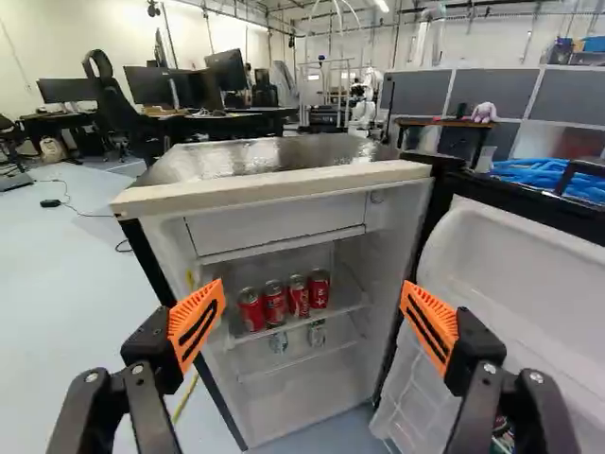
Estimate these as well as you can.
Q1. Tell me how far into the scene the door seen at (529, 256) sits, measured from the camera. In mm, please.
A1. Estimated at 280 mm.

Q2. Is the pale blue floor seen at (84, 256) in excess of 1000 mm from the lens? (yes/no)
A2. Yes.

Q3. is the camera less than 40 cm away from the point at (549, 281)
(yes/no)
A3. Yes.

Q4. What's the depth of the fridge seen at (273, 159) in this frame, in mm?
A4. The fridge seen at (273, 159) sits about 396 mm away.

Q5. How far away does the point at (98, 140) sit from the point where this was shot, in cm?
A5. Close to 427.3 cm.

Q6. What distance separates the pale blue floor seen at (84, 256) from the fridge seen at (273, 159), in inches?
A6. 75.2 in

